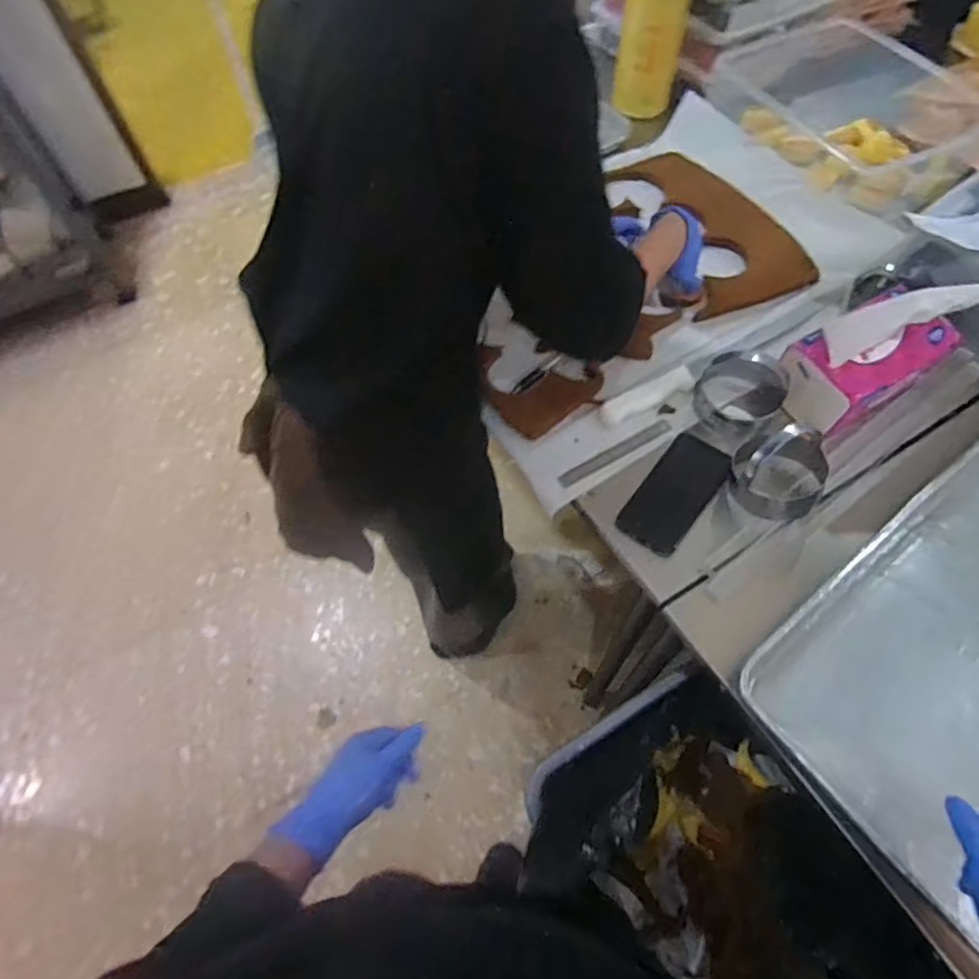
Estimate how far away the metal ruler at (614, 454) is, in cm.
76.6
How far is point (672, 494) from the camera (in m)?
0.710
